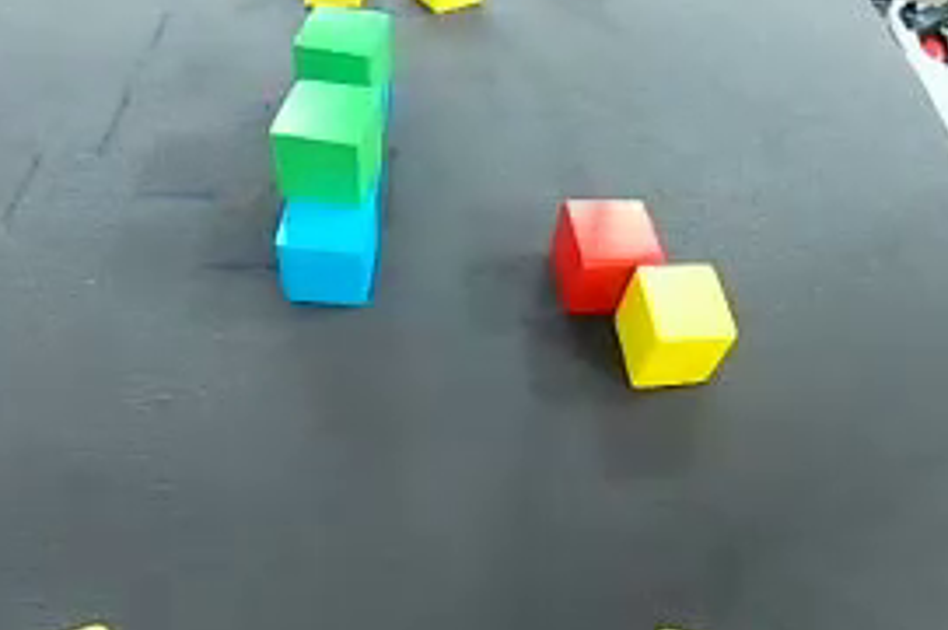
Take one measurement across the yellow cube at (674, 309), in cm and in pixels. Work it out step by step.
Physical size ≈ 4.0 cm
Edges: (669, 263), (682, 382)
Size in pixels = √((682 − 669)² + (382 − 263)²) = 120 px
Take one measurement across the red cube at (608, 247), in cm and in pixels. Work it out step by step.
Physical size ≈ 4.0 cm
Edges: (608, 201), (608, 313)
Size in pixels = 313 − 201 = 112 px
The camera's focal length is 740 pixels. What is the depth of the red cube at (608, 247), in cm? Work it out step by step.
Distance from the camera = focal length × physical size ÷ size in pixels = 740 × 4.0 ÷ 112 = 26.4 cm
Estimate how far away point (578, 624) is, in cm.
20.4
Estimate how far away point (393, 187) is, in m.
0.293
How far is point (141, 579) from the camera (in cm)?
21.2
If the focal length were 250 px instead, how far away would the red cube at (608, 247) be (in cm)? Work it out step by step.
Distance from the camera = focal length × physical size ÷ size in pixels = 250 × 4.0 ÷ 112 = 8.9 cm
